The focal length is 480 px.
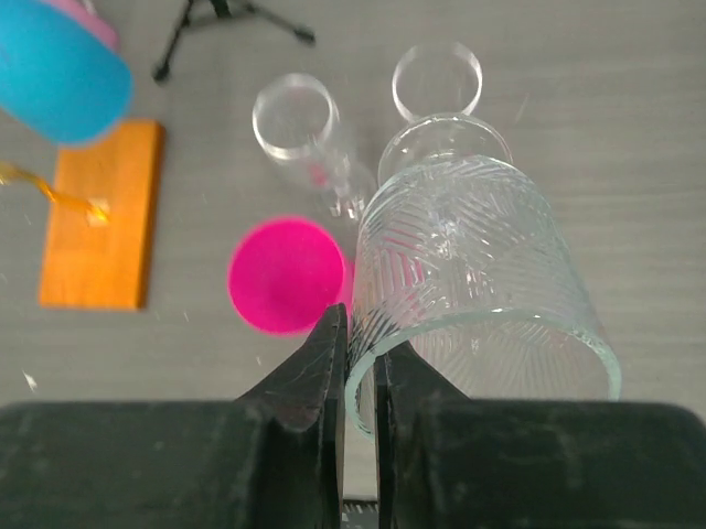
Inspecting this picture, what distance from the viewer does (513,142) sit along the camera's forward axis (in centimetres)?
48.1

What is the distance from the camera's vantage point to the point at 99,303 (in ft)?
1.70

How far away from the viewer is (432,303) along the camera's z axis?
4.35 inches

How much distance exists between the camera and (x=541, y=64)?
48.8 cm

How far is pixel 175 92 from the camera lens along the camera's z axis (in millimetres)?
566

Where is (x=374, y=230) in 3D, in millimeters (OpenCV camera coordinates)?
(7, -10, 145)

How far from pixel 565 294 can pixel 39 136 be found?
666 mm

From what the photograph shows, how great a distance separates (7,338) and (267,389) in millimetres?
611

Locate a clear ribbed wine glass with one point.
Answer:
(473,255)

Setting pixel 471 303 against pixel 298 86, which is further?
pixel 298 86

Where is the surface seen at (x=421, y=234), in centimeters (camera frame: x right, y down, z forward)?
(1.9, -0.8, 12.9)

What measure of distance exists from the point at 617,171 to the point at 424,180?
39.8cm

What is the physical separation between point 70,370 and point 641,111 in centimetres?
66.3

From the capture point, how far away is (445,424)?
0.109ft

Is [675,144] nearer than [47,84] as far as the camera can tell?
No

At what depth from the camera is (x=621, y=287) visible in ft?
1.45

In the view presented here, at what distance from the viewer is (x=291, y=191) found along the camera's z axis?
51.9 centimetres

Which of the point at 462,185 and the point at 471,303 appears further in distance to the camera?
the point at 462,185
